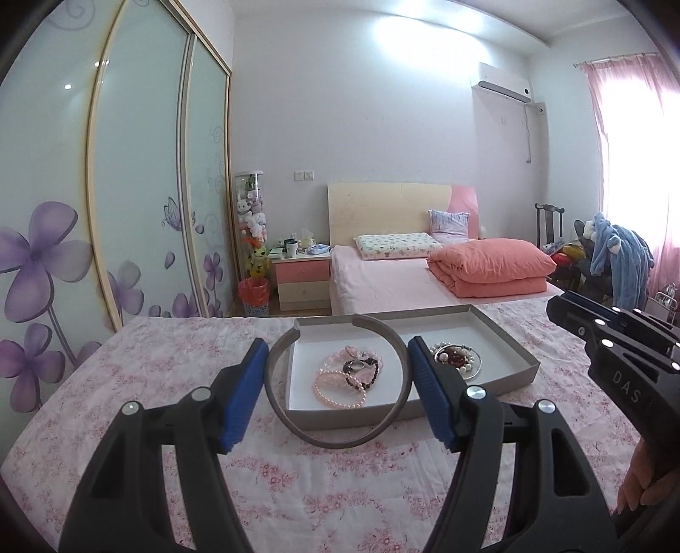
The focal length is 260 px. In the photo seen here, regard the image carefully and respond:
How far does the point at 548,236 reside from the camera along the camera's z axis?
2.044m

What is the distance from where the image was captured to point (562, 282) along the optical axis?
1.783 meters

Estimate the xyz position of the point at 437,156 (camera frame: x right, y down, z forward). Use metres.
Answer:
(0.958, -1.180, 2.221)

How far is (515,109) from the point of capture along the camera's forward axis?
6.759 ft

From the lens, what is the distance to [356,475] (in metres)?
0.190

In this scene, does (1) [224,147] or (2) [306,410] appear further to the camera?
(1) [224,147]

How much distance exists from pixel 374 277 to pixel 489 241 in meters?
0.760

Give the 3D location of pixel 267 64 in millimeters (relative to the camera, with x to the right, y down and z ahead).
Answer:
(-685, -2032, 1796)

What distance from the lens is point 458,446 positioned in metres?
0.060

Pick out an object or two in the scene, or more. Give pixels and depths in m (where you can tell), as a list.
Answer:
- pink floral cloth [128, 383]: 0.278 m
- orange folded quilt [489, 266]: 1.195 m
- nightstand [302, 277]: 2.087 m
- sliding wardrobe [140, 192]: 0.917 m
- grey tray [506, 340]: 0.339 m
- grey open cuff bangle [340, 443]

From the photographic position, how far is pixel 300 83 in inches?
75.02

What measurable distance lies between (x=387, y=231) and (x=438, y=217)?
1.624 ft

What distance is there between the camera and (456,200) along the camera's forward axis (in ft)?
7.507

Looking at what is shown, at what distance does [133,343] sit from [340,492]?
460 mm

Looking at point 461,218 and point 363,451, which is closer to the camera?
point 363,451

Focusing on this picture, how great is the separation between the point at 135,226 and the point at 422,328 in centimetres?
120.6

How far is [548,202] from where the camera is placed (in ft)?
7.725

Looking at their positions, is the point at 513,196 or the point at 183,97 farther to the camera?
the point at 513,196
